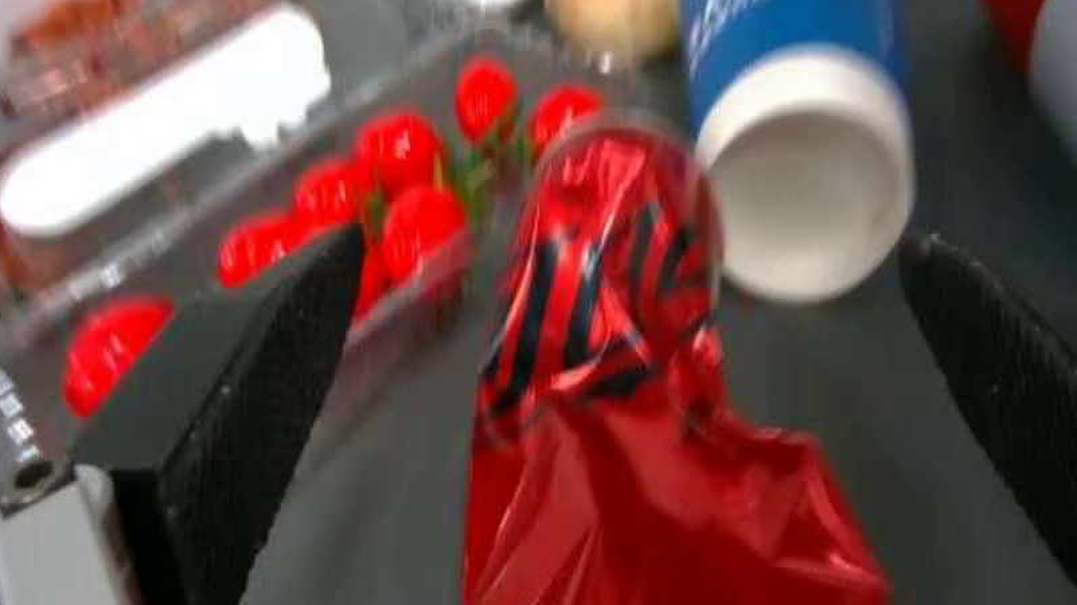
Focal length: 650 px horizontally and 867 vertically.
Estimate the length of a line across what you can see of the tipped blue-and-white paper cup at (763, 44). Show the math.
Real size: about 6.4 cm
Edges: (683, 49), (901, 37)
Size in pixels = sqrt((901 - 683)^2 + (49 - 37)^2) = 218 px
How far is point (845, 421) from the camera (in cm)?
17.0
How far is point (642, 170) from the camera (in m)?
0.153
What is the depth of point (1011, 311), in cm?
9.1
